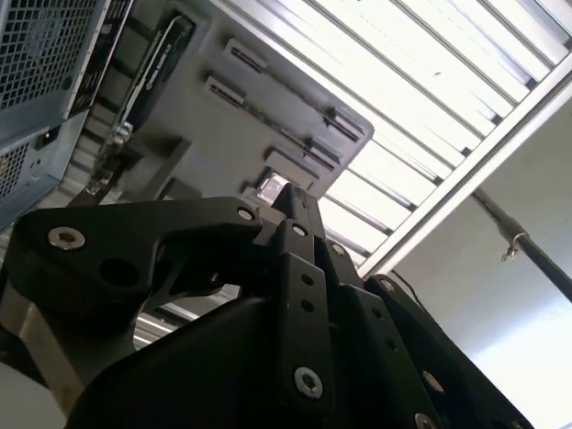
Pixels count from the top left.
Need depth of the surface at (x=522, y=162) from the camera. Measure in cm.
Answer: 86.1 centimeters
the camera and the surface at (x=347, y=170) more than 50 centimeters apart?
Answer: nope
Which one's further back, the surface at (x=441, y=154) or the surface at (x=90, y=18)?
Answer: the surface at (x=441, y=154)
